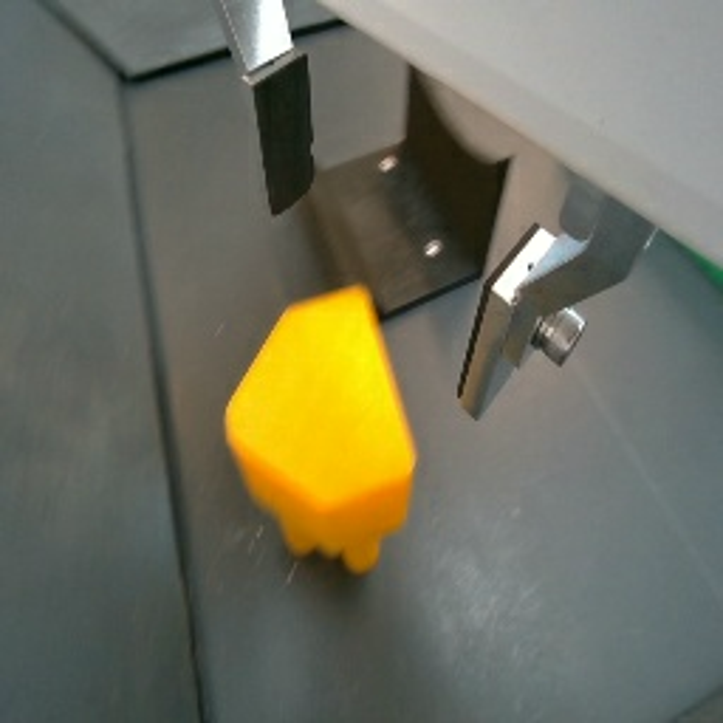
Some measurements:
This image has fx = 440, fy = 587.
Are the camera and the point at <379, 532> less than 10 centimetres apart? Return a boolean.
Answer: False
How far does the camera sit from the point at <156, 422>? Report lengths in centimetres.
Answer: Close to 25.3 centimetres.
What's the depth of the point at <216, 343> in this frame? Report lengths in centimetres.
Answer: Roughly 29.1 centimetres.
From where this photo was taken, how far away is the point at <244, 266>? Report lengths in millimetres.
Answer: 319 millimetres, roughly.
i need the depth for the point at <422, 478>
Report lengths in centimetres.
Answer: About 24.8 centimetres from the camera.
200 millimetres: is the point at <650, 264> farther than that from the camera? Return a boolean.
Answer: True
